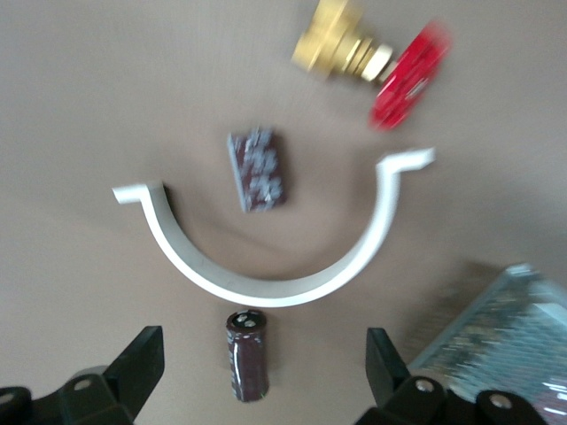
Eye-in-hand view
Q1. Which sits closer to the camera, the brass valve or the white curved clip, in this frame? Answer in a sentence.
A1. Between the brass valve and the white curved clip, the lens is nearest to the brass valve.

Q2. Tell me how far into the scene the small dark block sits, measured from the camera. In millimetres, please. Answer in a sentence.
A2. The estimated depth of the small dark block from the camera is 201 mm.

Q3. Looking at the small dark block, how wide is it, in millimetres? Answer in a sentence.
A3. A gripper closing on the small dark block needs an opening of about 27 mm.

